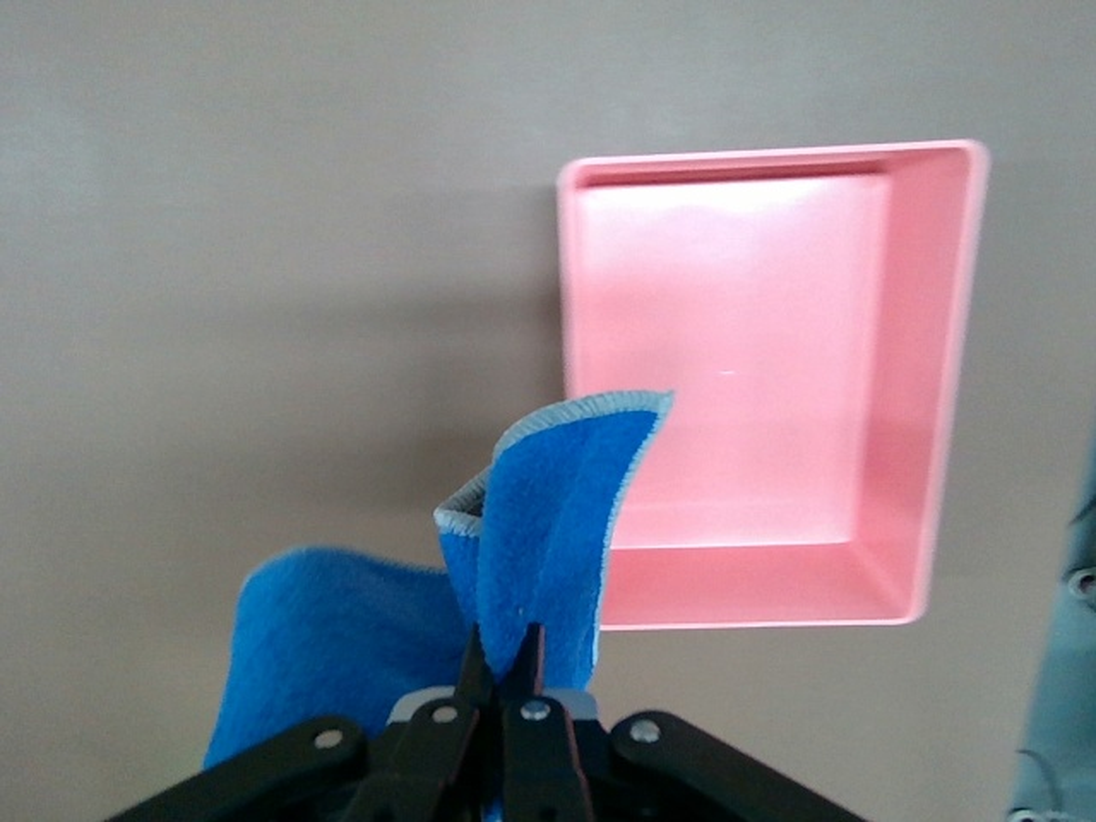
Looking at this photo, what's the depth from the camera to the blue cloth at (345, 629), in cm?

Its depth is about 17.3 centimetres.

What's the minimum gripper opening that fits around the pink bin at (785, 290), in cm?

Around 25.6 centimetres, I'd say.

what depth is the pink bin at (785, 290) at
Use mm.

Estimated at 502 millimetres.

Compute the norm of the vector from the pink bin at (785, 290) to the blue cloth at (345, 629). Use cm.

About 42.9 centimetres apart.

